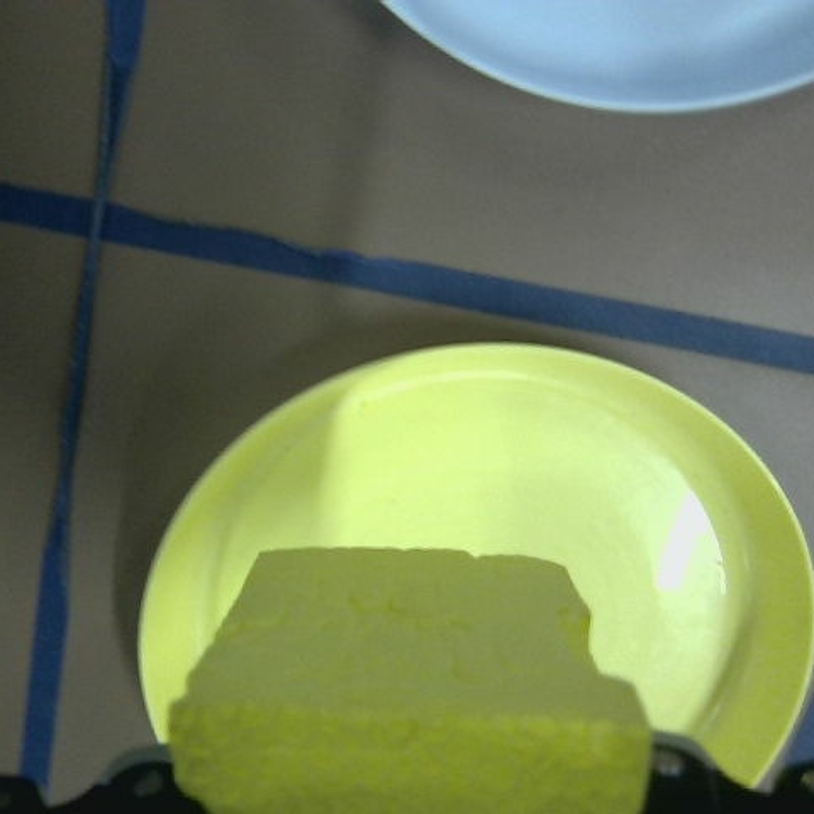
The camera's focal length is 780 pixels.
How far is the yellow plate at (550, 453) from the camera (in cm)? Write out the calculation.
True span ≈ 18.2 cm
Edges: (170, 527), (811, 577)
Span in pixels = √((811 − 170)² + (577 − 527)²) = 643 px
Depth = focal length × true span / span in pixels = 780 × 18.2 / 643 = 22.1 cm
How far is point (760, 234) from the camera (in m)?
0.209
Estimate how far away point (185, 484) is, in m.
0.229
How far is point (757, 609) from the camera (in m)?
0.234
